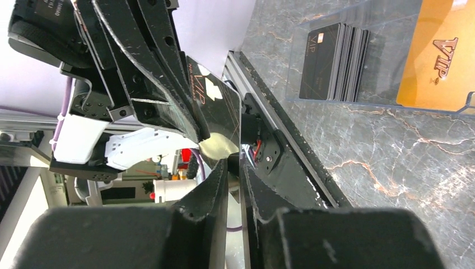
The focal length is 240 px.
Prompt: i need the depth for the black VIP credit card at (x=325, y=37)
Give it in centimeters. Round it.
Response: 28

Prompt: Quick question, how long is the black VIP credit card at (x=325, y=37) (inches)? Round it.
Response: 3

